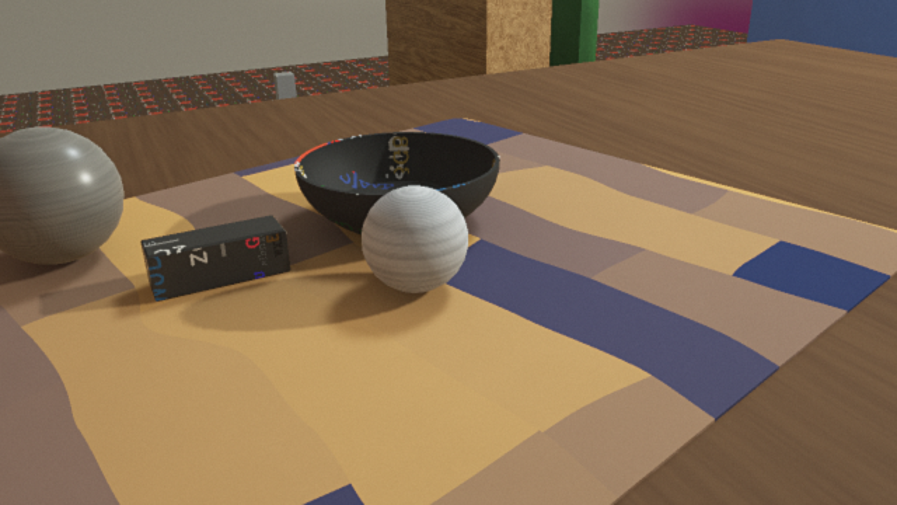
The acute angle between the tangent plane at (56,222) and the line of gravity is 4°.
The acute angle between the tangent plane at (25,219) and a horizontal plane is 89°.
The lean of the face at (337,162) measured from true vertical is 22°.
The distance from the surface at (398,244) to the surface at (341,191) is 2 inches.
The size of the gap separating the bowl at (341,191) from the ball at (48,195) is 3 inches.
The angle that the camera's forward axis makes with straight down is 65°.
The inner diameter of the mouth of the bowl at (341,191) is 4 inches.
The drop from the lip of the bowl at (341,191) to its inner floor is 1 inch.
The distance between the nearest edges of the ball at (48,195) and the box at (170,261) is 1 inch.
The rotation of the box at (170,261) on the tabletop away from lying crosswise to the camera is 28°.
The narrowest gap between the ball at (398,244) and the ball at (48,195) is 4 inches.
